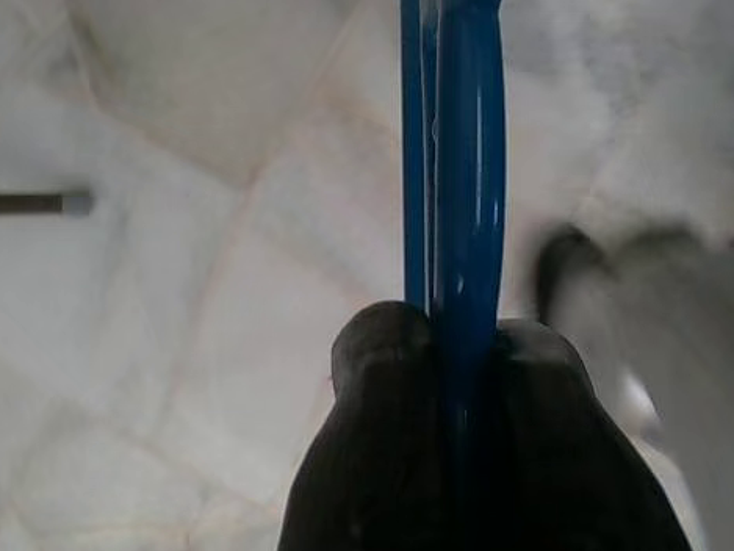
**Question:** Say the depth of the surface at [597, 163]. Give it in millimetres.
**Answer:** ~588 millimetres

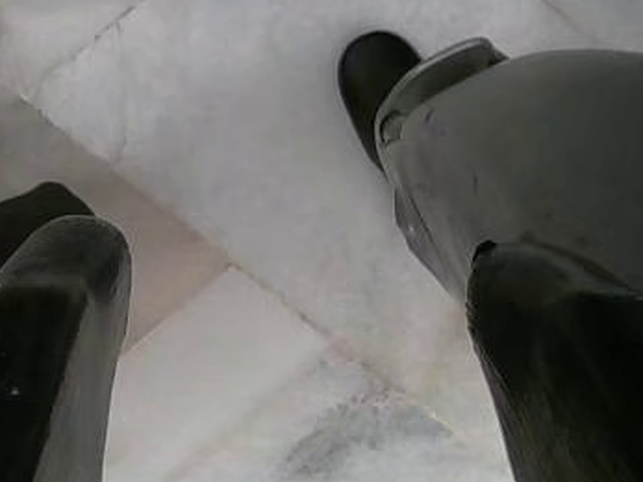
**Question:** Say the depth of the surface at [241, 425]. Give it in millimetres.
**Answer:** ~700 millimetres

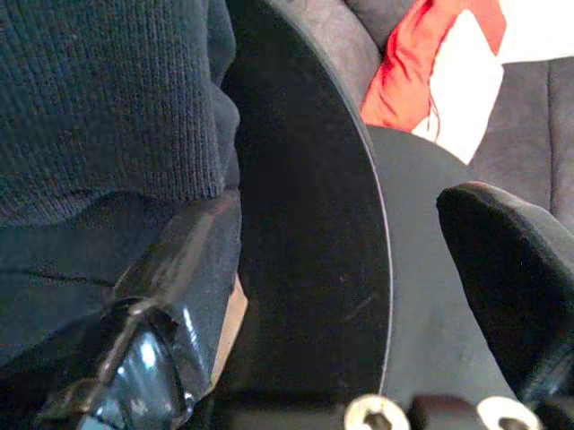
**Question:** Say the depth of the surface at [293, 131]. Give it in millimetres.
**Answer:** ~273 millimetres

